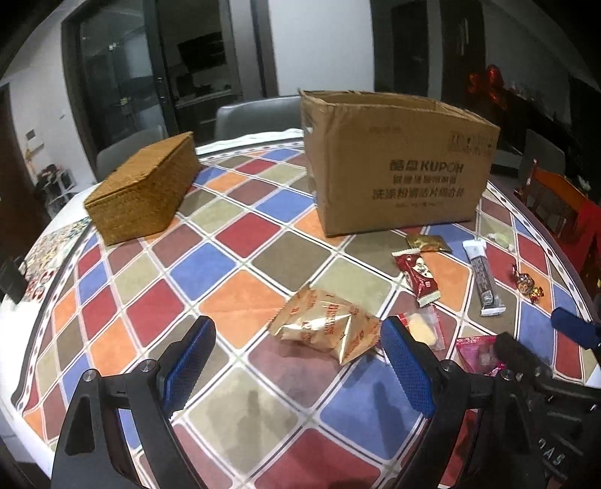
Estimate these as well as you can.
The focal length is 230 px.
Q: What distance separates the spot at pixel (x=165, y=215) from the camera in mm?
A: Estimated at 315 millimeters.
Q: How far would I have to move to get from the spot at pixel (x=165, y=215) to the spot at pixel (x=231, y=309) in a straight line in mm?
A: Roughly 209 millimeters in a straight line.
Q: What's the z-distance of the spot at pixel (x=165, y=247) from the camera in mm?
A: Looks like 287 millimeters.
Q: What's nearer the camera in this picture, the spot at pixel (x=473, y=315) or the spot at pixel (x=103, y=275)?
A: The spot at pixel (x=473, y=315) is nearer the lens.
